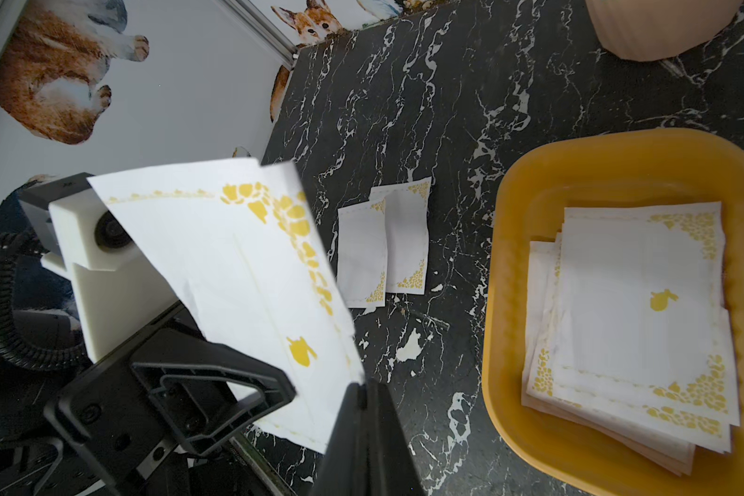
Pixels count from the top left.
Q: is it lined up with the stationery paper at <362, 219> within 2 inches or not
(1) Yes
(2) No
A: 2
Q: Going 20 inches along the direction the fingers point: short of the stationery paper at <362, 219> still?
(1) Yes
(2) No
A: 2
